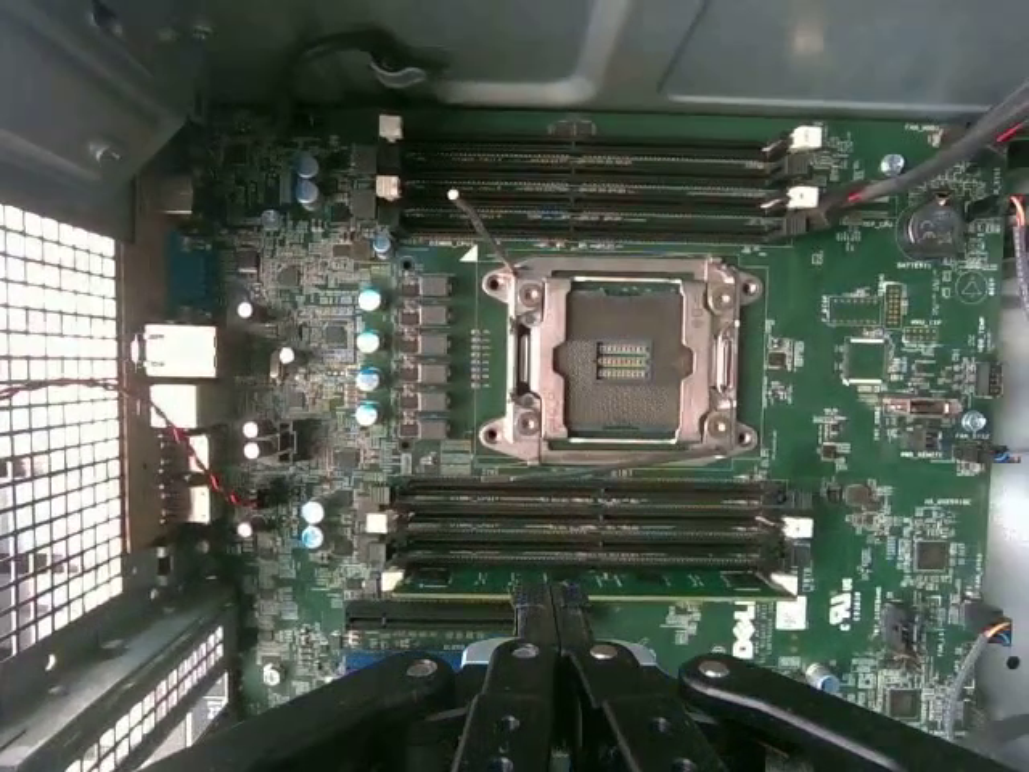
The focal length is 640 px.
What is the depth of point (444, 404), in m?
0.229
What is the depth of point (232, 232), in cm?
23.3
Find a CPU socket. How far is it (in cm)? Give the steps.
Location: (623, 344)
Endpoints: (508, 361), (735, 361)
Apparent span = 735 - 508 = 227 px
Physical span: about 8.3 cm
Depth = focal length * physical span / apparent span = 640 * 8.3 / 227 = 23.4 cm
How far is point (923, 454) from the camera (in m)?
0.239
